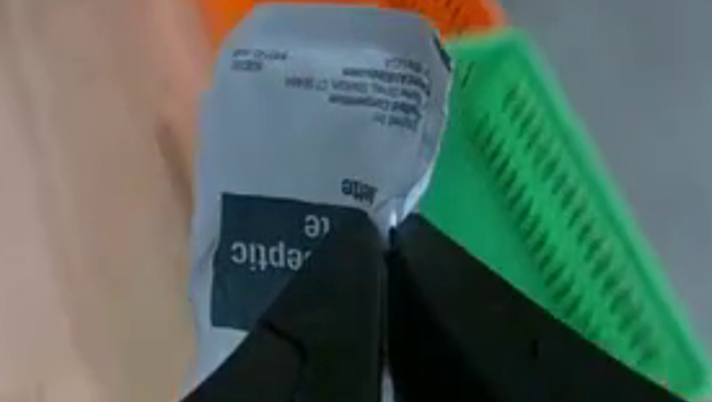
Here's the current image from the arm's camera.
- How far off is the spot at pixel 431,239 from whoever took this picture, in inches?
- 3.8in
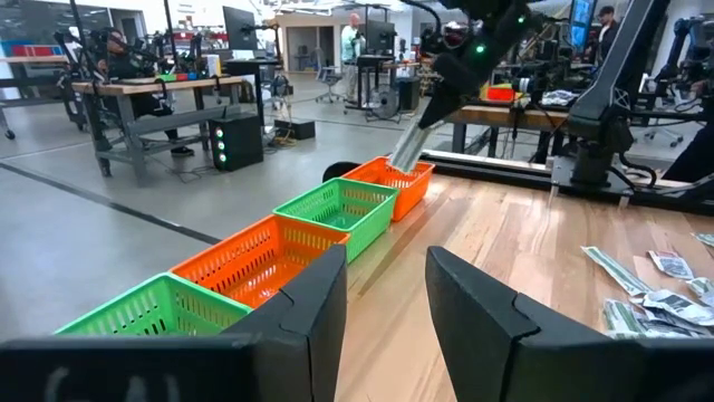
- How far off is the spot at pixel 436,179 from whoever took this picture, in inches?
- 29.3in
